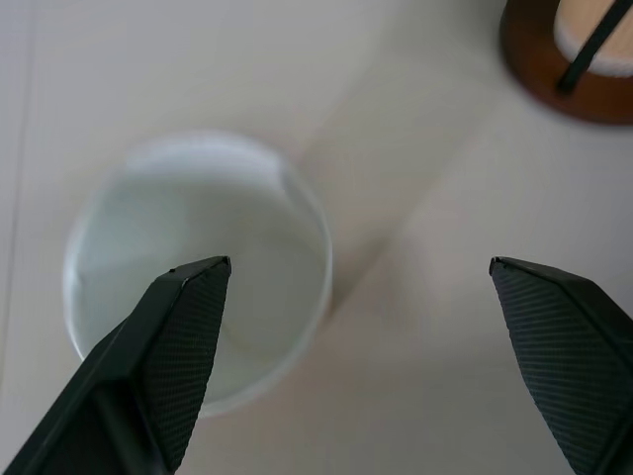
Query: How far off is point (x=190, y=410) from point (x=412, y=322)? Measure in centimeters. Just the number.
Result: 11.4
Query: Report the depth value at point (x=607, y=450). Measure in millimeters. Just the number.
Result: 62
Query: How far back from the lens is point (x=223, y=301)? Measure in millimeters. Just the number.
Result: 98
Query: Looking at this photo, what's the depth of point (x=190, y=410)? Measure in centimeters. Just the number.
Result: 7.3
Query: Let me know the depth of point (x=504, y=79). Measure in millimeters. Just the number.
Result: 189
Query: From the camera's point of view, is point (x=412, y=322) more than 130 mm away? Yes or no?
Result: yes
